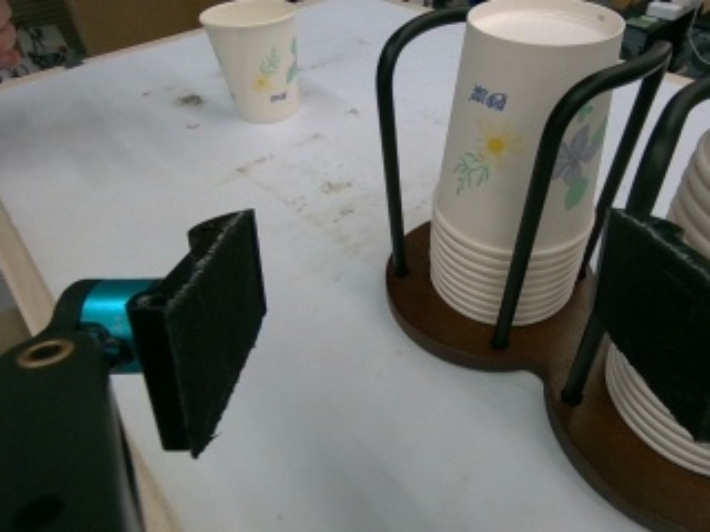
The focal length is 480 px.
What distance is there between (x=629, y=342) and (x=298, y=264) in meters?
0.20

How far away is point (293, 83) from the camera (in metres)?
0.41

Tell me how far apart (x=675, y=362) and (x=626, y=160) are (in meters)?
0.14

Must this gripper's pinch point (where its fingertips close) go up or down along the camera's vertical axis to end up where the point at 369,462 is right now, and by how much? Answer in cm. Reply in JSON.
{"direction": "down", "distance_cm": 7.1}

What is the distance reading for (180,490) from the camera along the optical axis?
0.19 meters

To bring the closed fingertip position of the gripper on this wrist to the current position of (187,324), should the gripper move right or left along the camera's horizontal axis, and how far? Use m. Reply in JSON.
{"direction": "left", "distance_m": 0.043}

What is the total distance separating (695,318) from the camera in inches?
2.98

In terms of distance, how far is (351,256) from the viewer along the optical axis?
28.1cm

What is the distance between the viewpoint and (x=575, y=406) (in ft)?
0.61

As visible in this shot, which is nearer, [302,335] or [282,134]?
[302,335]

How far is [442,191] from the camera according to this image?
0.665 feet

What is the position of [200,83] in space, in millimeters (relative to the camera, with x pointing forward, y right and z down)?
(487, -151, -181)

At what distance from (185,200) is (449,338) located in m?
0.21

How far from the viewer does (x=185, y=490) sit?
19.0 cm

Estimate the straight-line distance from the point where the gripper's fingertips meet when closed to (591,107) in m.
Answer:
0.10

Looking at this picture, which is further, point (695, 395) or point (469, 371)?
point (469, 371)

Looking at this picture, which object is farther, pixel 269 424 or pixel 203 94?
pixel 203 94

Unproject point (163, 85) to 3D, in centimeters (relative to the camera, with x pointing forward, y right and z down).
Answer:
(49.0, -18.9, -17.9)

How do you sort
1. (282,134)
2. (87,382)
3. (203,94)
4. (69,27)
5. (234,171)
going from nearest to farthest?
1. (87,382)
2. (234,171)
3. (282,134)
4. (203,94)
5. (69,27)

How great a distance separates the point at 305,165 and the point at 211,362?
0.29m

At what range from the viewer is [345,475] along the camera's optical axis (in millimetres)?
188

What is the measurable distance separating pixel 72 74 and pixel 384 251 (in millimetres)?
444

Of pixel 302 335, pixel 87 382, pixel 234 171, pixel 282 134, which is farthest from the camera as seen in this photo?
pixel 282 134

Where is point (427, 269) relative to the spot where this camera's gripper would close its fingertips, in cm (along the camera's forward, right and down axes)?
(14.0, 2.1, -0.5)

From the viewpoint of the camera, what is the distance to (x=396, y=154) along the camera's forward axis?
0.20 meters

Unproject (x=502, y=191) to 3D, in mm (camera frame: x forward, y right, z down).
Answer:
(176, 55, -28)

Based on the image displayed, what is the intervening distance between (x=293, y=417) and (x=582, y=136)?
6.25 inches
